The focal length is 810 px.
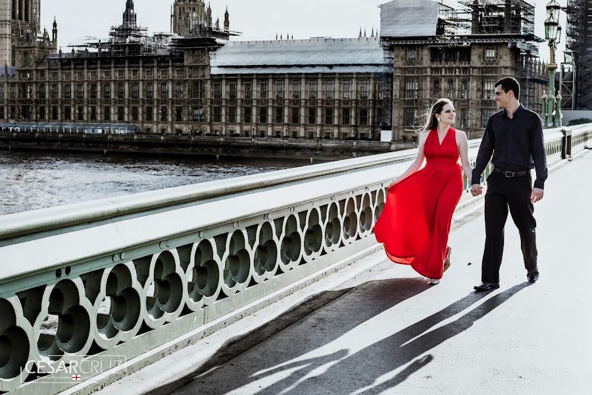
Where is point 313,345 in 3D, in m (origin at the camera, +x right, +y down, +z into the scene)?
(0.09, 0.78, 4.29)

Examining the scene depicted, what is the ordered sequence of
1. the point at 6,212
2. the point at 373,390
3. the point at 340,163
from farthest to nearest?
the point at 6,212, the point at 340,163, the point at 373,390

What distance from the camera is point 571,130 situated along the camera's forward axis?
22.5m

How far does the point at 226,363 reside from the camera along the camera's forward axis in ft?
13.0

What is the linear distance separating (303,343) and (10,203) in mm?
38385

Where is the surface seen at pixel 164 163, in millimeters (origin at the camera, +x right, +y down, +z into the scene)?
(-11137, -2875, 68625)

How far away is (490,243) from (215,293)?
2260 mm

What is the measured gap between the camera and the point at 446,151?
5887 mm

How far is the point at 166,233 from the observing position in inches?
154

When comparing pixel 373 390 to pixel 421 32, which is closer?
pixel 373 390

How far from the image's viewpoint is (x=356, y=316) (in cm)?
492

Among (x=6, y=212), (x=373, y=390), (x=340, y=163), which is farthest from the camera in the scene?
(x=6, y=212)

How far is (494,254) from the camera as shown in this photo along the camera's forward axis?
5695mm

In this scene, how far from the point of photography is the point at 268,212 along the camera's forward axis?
4988 millimetres

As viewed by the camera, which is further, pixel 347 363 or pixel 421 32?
pixel 421 32

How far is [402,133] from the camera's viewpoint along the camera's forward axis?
72062mm

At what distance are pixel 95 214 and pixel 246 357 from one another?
3.61 feet

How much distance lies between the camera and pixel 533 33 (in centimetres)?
6975

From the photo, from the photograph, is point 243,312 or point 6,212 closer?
point 243,312

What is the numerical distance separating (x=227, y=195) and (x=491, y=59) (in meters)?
67.8

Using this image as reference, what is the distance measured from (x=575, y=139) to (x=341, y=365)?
23.3 metres

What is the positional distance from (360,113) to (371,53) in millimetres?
5985

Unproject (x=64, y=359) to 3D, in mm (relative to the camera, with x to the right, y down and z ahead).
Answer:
(-955, 668, 3332)
